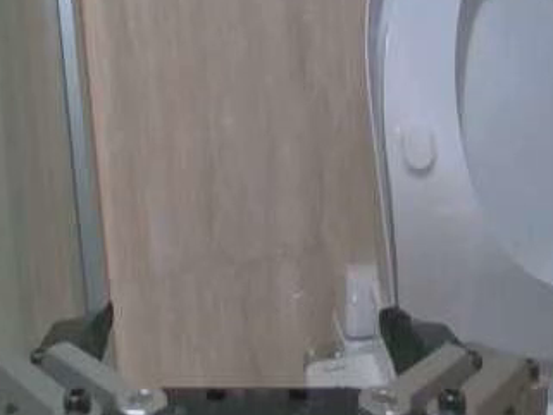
For this image, determine the depth of the spot at x=328, y=297. Answer: 36.9 inches
So how far away from us is the spot at x=450, y=43 in this picture? Answer: 24.8 inches
From the camera's viewpoint, is the spot at x=38, y=23 closer in than the spot at x=133, y=81? Answer: yes
Can you tell me whether the spot at x=293, y=214 or the spot at x=23, y=205 is closer to the camera? Answer: the spot at x=23, y=205
distance camera the spot at x=100, y=164 Answer: 36.5 inches
How much is the distance from the spot at x=133, y=81 to the spot at x=38, y=23? Answer: 7.1 inches
Estimate, in the real 3D scene, the distance from the spot at x=328, y=297 to the spot at x=100, y=164. Answer: 16.4 inches
